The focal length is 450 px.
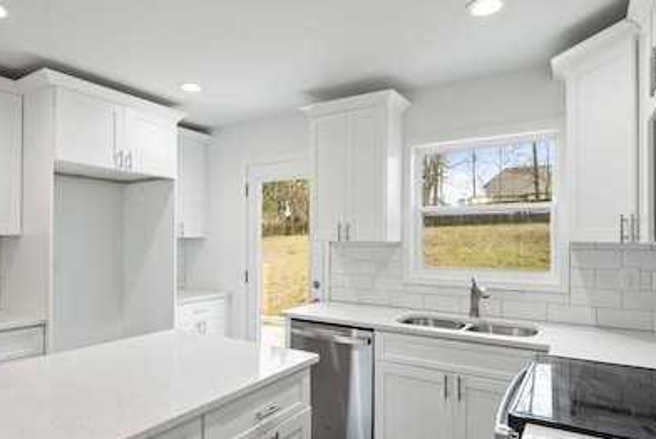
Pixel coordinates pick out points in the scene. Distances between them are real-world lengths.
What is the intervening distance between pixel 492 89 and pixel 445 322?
1.57m

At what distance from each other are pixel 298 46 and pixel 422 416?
223cm

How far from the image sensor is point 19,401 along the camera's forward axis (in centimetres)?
127

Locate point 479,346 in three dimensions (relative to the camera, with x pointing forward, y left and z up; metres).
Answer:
(2.39, -0.79, -0.67)

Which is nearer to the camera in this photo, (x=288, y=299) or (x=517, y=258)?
(x=517, y=258)

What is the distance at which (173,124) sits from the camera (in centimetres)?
365

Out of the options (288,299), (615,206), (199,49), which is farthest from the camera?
(288,299)

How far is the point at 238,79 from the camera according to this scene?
3.14 m

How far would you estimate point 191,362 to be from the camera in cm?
171

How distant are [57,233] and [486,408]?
10.7ft

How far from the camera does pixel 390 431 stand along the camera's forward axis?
2630 millimetres

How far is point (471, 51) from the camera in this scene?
9.02 ft

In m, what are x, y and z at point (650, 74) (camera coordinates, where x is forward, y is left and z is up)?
(1.77, -1.18, 0.52)

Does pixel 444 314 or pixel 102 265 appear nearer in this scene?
pixel 444 314

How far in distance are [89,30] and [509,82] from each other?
2.54 metres

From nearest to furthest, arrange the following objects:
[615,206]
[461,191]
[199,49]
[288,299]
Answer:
[615,206], [199,49], [461,191], [288,299]

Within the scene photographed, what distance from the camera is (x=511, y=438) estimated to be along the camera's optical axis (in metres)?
1.21

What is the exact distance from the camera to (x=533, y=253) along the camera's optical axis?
299 cm

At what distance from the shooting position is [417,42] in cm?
264

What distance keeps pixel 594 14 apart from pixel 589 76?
0.29 m

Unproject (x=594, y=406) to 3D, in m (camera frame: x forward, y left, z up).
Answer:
(1.32, -0.77, -0.55)

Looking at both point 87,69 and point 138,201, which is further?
point 138,201

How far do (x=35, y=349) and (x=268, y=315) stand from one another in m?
1.87
